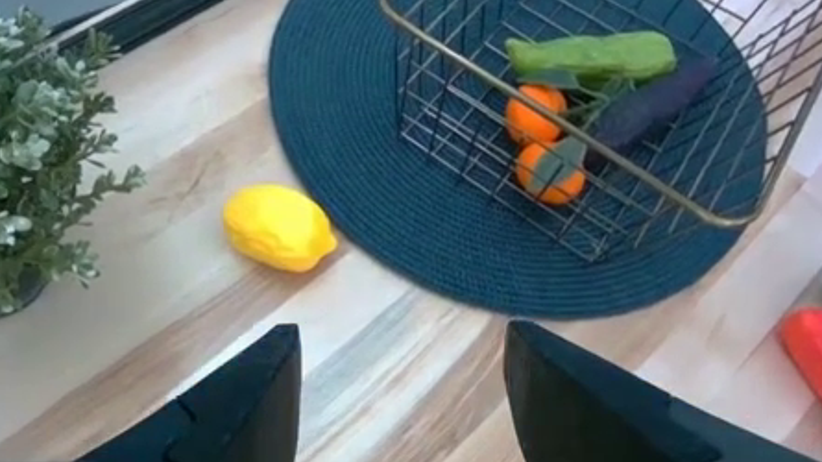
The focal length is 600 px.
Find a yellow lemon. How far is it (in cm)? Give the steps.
Location: (278, 224)
Endpoints: (226, 203), (331, 249)
Span in pixels = sqrt((331 - 226)^2 + (249 - 203)^2) = 115 px
Actual span ≈ 6.9 cm
Distance = focal length * actual span / span in pixels = 600 * 6.9 / 115 = 36.0 cm
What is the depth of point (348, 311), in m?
0.37
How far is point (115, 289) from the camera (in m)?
0.37
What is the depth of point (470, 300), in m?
0.38
